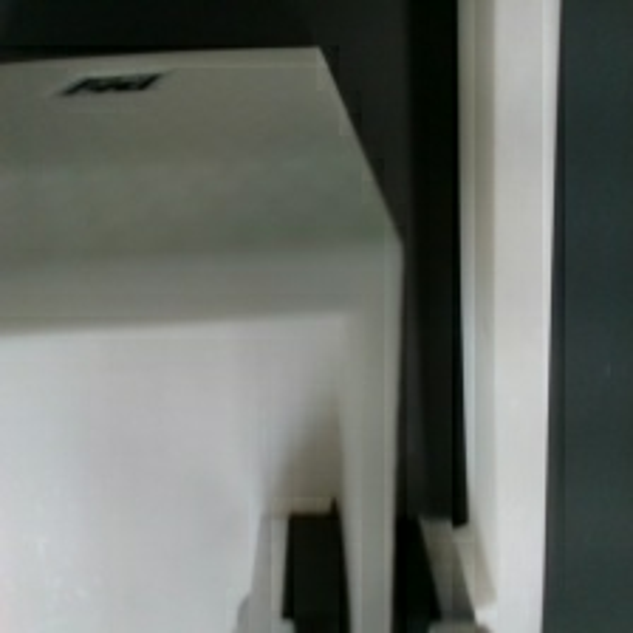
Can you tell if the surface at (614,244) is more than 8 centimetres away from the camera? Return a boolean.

True

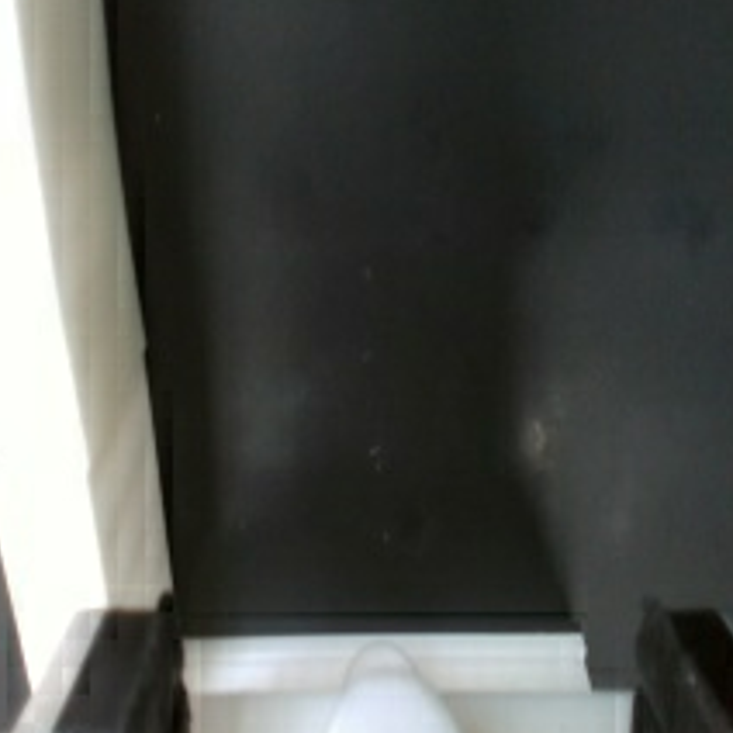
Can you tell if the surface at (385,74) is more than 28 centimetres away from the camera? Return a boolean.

False

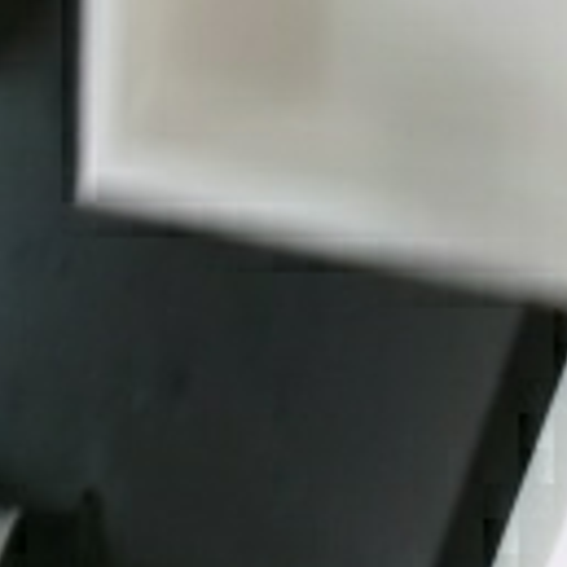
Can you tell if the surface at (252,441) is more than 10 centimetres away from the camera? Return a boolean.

True

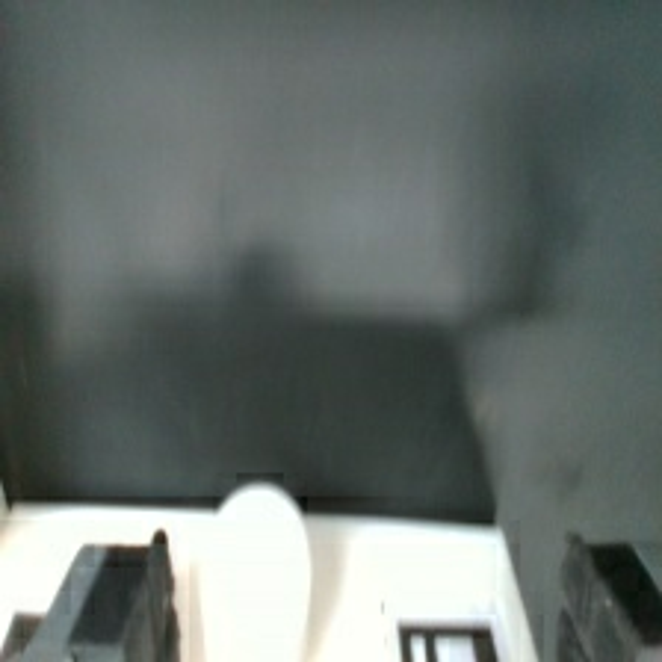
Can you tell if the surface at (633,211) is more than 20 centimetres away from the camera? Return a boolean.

False

